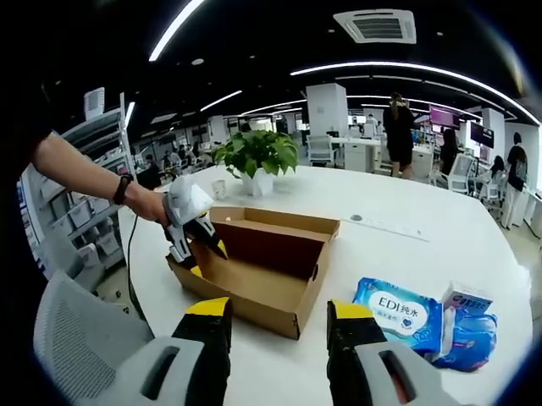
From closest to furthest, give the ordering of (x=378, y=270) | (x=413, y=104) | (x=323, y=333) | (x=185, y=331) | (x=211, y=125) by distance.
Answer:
1. (x=185, y=331)
2. (x=323, y=333)
3. (x=378, y=270)
4. (x=413, y=104)
5. (x=211, y=125)

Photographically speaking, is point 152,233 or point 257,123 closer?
point 152,233

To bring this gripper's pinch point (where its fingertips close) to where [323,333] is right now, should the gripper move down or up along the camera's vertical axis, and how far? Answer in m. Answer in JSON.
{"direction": "down", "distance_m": 0.131}

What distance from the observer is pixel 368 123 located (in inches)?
181.21

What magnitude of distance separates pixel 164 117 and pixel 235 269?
245.59 inches

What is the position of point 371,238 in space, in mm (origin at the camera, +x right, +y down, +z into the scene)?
(250, 58, 439)

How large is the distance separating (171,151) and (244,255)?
20.160ft

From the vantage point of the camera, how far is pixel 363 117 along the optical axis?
16.481ft

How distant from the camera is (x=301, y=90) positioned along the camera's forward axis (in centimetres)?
474.4

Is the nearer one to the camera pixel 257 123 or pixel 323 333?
pixel 323 333

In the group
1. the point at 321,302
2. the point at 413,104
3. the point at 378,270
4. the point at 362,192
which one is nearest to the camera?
the point at 321,302

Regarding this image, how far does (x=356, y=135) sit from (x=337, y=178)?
478.6 centimetres

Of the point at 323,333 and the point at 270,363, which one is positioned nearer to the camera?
the point at 270,363

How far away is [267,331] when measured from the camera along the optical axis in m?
0.253

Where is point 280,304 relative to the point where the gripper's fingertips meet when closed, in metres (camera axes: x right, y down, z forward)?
(-0.008, 0.104, 0.169)

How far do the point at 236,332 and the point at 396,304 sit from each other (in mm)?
269

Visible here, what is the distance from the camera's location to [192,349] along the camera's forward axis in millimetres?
50

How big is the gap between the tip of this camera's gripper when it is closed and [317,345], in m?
0.175

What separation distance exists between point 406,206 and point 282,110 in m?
5.890

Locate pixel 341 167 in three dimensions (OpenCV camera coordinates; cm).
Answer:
(124.2, -97.5, 331.7)

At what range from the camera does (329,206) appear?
632mm

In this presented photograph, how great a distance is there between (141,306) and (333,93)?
5979 mm

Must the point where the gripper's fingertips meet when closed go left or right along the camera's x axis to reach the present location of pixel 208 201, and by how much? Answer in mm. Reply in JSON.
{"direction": "left", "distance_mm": 134}

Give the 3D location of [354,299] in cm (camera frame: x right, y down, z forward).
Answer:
(11.9, 13.1, 24.4)

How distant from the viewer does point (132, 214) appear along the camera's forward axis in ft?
2.806

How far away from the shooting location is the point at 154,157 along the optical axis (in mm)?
4584

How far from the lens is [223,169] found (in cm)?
156.8
